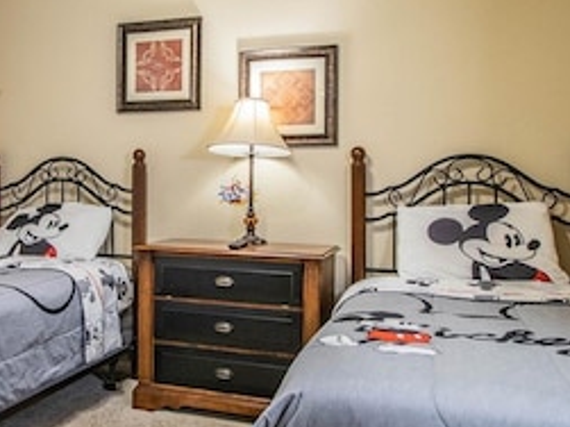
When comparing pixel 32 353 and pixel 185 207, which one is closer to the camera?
pixel 32 353

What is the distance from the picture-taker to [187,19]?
347cm

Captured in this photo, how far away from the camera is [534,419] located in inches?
52.9

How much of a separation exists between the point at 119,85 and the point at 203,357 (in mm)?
1623

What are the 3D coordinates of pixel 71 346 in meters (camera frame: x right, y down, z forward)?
(-0.90, 0.56, 2.62)

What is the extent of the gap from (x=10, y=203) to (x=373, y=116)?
7.05 ft

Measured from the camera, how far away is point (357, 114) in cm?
335

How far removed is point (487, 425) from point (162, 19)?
2.83 metres

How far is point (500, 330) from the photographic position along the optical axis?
2.04 metres

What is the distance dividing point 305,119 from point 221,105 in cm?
46

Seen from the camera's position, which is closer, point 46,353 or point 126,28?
point 46,353

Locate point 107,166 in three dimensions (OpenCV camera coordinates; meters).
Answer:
(-1.03, -0.27, 3.61)

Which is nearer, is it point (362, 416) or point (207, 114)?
point (362, 416)

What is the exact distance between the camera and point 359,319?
6.95 ft

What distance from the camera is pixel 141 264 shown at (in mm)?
2961

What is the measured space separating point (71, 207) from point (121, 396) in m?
1.03

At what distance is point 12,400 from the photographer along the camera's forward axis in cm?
219

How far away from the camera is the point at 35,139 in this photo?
12.1ft

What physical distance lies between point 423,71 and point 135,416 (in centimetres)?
210

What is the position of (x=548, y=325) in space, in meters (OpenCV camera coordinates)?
(0.74, 0.33, 2.12)

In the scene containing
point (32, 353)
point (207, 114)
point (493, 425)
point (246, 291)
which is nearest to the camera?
point (493, 425)

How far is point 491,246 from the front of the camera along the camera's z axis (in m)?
2.98

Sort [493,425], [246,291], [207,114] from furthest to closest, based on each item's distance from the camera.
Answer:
[207,114]
[246,291]
[493,425]
